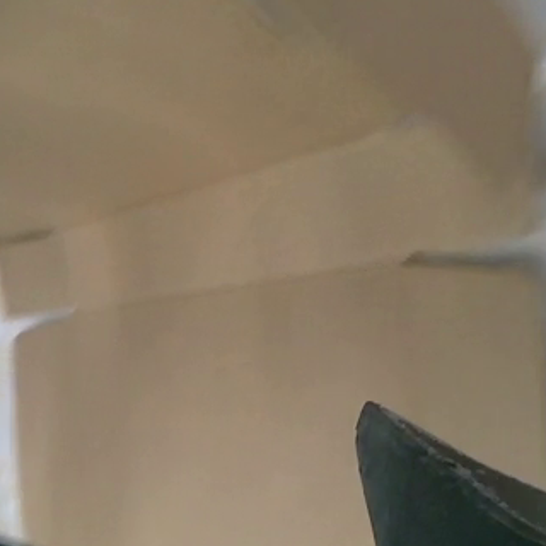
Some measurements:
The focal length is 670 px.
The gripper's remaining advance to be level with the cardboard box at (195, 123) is 19.7 centimeters.
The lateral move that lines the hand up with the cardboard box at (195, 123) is 1.1 centimeters to the right.
